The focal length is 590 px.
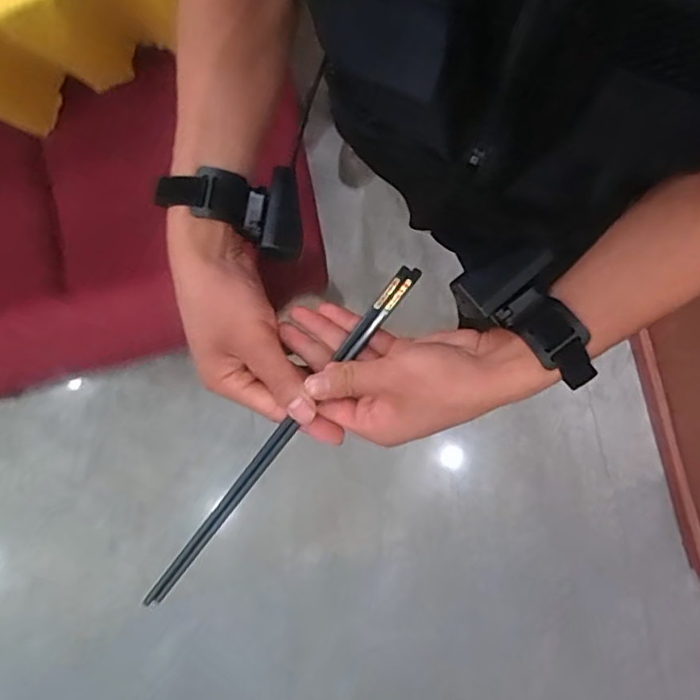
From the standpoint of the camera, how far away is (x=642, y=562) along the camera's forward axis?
1.372 meters

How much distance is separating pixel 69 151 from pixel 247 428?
0.736 metres

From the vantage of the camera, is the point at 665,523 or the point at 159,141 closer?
the point at 159,141

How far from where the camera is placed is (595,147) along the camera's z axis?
313 mm

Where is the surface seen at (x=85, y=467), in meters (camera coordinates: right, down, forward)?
(-0.610, 0.258, 1.477)

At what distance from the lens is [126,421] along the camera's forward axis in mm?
1503

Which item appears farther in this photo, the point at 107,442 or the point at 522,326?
the point at 107,442

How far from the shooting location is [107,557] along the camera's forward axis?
144.9 cm

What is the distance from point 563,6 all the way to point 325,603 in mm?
1447

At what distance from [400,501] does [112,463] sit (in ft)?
2.253

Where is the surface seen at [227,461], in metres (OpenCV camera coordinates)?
(-0.284, 0.249, 1.471)

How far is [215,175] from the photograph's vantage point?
0.394m

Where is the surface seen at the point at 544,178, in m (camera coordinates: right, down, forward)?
(0.130, -0.115, 0.367)

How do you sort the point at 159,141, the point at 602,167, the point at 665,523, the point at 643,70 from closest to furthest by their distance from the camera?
the point at 643,70
the point at 602,167
the point at 159,141
the point at 665,523

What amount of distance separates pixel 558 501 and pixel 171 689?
3.274ft

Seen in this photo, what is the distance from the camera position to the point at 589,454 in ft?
4.591

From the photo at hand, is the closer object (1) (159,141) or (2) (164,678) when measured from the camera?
(1) (159,141)

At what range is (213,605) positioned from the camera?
1.476 metres

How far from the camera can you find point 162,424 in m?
1.504

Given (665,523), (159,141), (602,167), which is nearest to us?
(602,167)

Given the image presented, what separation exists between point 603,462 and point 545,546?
9.28 inches

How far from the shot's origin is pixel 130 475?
4.885 ft

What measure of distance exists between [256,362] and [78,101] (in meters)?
0.838
